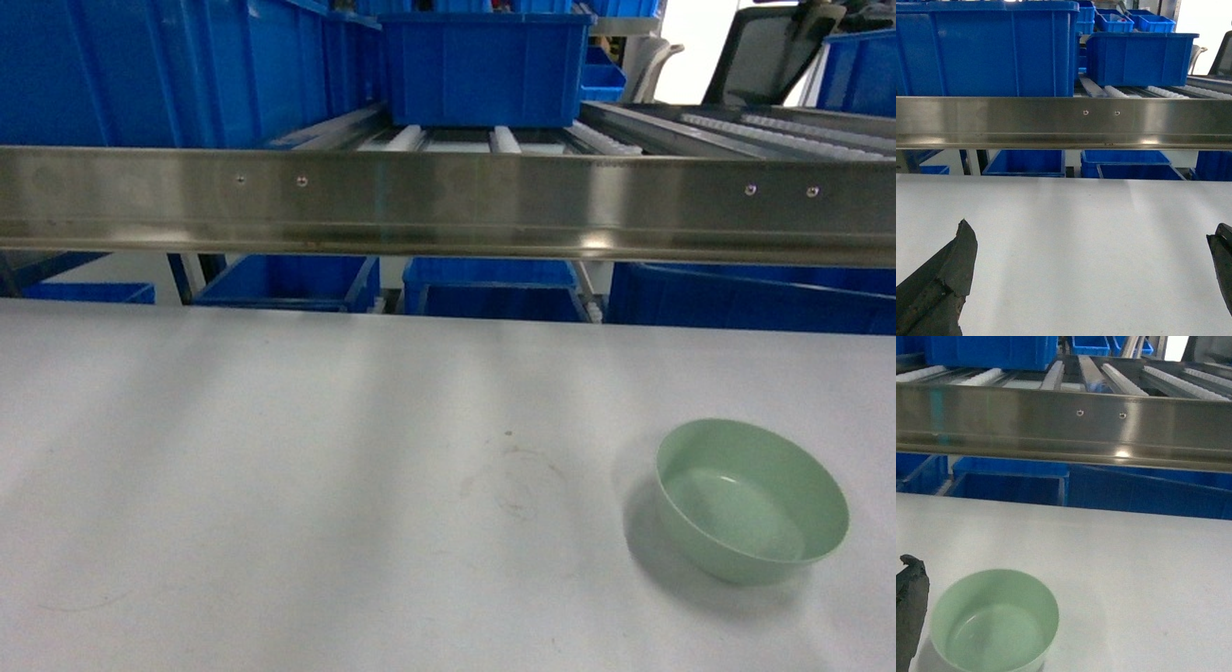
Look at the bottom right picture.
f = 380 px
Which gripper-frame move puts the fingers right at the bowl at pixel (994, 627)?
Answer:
left by 2.9 inches; down by 9.8 inches; forward by 7.4 inches
